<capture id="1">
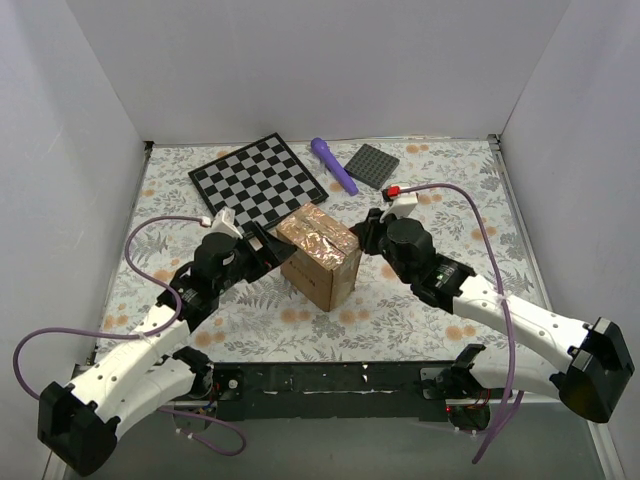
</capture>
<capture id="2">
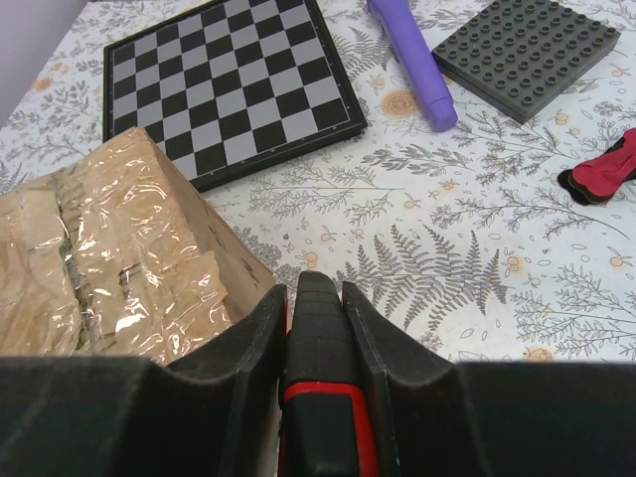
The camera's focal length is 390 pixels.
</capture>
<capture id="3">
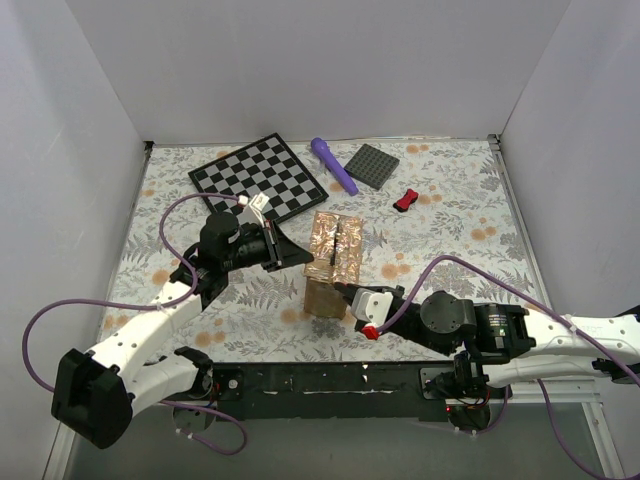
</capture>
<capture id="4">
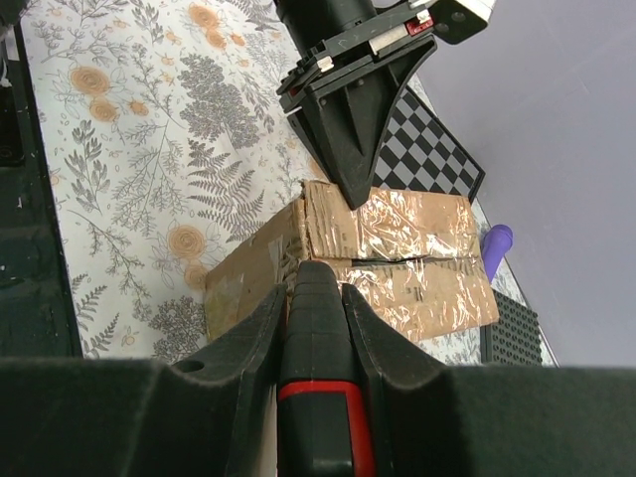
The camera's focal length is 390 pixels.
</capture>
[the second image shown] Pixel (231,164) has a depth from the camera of 0.43 m.
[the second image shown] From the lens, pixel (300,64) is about 0.47 m away.
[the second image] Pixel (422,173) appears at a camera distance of 0.39 m.
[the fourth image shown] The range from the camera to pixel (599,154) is 0.64 m.
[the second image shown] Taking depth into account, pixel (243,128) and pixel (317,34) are 0.16 m apart.
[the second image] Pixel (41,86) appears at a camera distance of 0.62 m.
